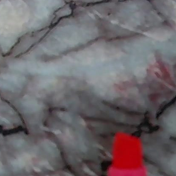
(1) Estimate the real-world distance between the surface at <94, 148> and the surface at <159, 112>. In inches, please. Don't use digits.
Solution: One inch.
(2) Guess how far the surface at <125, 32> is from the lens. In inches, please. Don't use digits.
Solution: Four inches.
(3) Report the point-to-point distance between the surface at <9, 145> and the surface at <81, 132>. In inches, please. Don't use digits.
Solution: One inch.
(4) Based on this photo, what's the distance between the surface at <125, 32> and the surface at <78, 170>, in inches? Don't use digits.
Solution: Two inches.
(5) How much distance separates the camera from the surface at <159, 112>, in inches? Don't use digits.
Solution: Four inches.
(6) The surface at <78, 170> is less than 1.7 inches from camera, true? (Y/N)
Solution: N.
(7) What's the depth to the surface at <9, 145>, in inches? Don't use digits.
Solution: Four inches.
